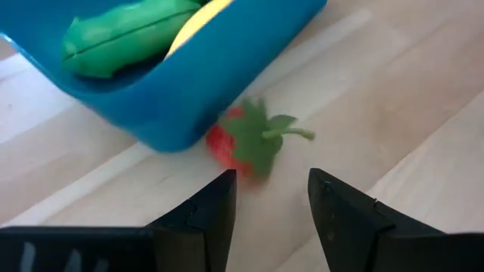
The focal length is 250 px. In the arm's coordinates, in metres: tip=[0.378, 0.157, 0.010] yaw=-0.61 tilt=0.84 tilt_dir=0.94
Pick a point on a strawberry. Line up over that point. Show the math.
Strawberry: at (244, 139)
Spot straight below the gripper: (264, 190)
Gap right in the picture ≈ -0.009 m
Gap up in the picture ≈ 0.020 m
Picture right, in the arm's axes = (cos(yaw), sin(yaw)) = (cos(-0.61), sin(-0.61)) = (0.820, -0.573)
Picture up, in the arm's axes = (-sin(yaw), cos(yaw)) = (0.573, 0.820)
Move = gap right × picture right + gap up × picture up = -0.009 × (0.820, -0.573) + 0.020 × (0.573, 0.820) = (0.004, 0.022) m
Goal = tip + move = (0.378, 0.157) + (0.004, 0.022) = (0.382, 0.179) m
Length of the move = √(0.004² + 0.022²) = 0.022 m
Lined up before the move (within 0.02 m)? 0.022 ≥ 0.02, so no
